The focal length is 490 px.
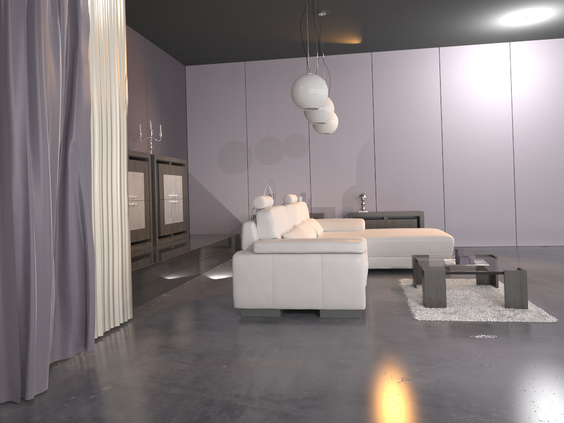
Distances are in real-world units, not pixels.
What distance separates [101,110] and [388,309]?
2432 millimetres

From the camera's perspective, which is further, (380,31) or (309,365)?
(380,31)

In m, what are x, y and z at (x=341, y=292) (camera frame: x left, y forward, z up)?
(-0.41, 3.34, -0.72)

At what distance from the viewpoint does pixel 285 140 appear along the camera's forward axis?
25.3ft

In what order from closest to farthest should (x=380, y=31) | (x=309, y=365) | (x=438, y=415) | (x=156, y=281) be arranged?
(x=438, y=415), (x=309, y=365), (x=156, y=281), (x=380, y=31)

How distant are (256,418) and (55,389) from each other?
101cm

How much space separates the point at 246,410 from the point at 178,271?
2936 mm

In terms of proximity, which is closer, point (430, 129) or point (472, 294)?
point (472, 294)

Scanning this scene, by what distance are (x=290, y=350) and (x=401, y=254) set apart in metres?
2.63

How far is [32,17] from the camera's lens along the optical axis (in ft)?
7.41

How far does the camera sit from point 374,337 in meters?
2.91

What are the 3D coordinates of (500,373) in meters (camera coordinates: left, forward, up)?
(-1.03, 2.29, -0.87)

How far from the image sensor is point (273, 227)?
12.1 ft

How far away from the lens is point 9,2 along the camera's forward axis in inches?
84.6

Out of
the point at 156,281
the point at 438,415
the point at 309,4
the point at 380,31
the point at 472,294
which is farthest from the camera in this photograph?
the point at 380,31

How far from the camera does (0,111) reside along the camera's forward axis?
2.07 m

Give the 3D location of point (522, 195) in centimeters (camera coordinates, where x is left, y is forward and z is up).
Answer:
(-351, 712, -11)

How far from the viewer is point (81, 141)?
104 inches

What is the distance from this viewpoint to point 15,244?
7.03ft

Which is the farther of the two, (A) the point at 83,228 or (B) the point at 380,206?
(B) the point at 380,206

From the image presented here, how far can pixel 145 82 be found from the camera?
21.2 ft

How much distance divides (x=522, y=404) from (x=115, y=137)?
9.04 ft

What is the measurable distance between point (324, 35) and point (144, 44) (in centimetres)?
242
